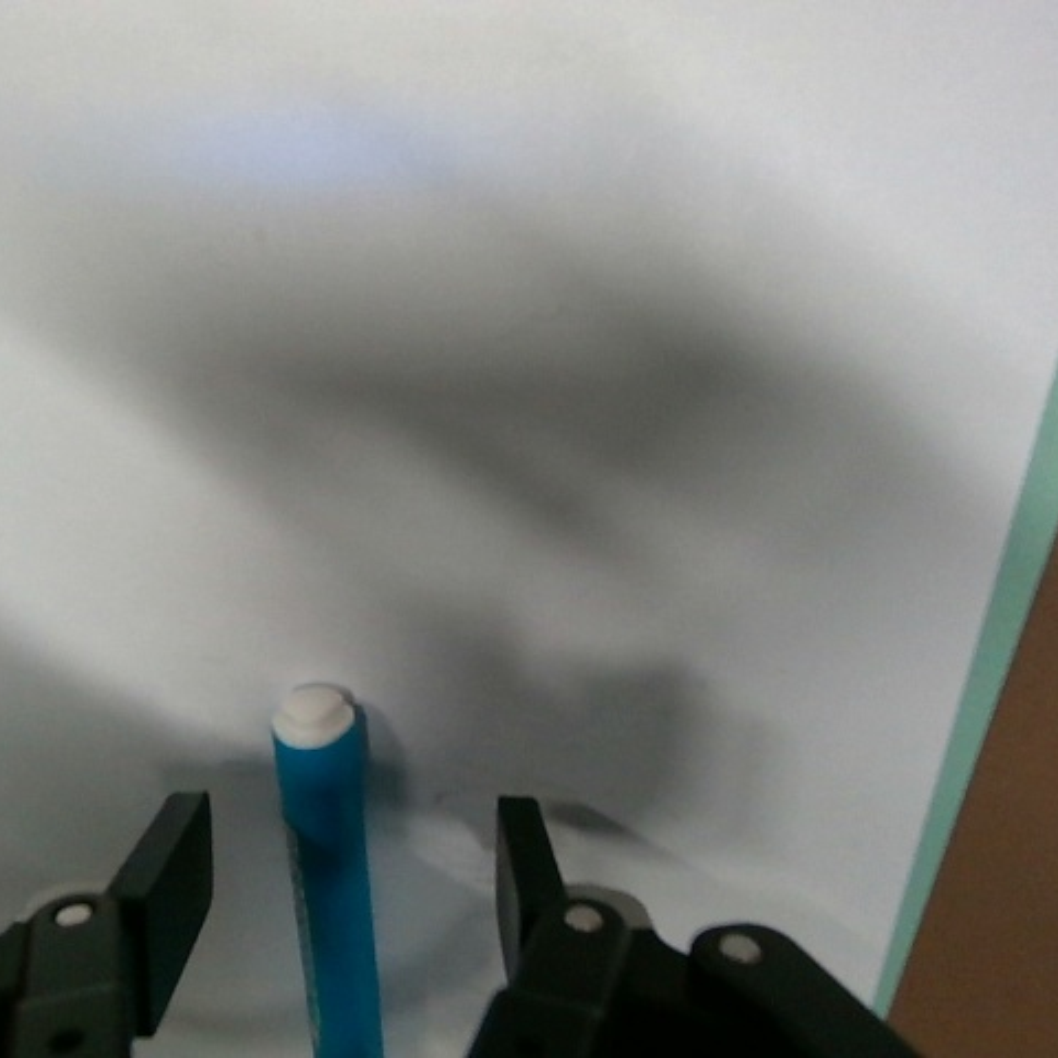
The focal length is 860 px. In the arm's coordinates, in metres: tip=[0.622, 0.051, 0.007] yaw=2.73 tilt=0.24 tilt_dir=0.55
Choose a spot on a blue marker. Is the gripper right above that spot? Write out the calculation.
Blue marker: pixel (318, 728)
Spot straight below the gripper: (359, 843)
Error right in the image: about -0.006 m
Error up in the image: about 0.027 m
Image right, in the arm's axes = (cos(yaw), sin(yaw)) = (cos(2.73), sin(2.73)) = (-0.916, 0.400)
Image up, in the arm's axes = (-sin(yaw), cos(yaw)) = (-0.400, -0.916)
Move = error right * image right + error up * image up = -0.006 * (-0.916, 0.400) + 0.027 * (-0.400, -0.916) = (-0.005, -0.027) m
New position = tip + move = (0.622, 0.051) + (-0.005, -0.027) = (0.617, 0.024) m
Distance to move = sqrt((-0.005)^2 + (-0.027)^2) = 0.027 m
Lined up (within 0.02 m)? 0.027 >= 0.02, so no
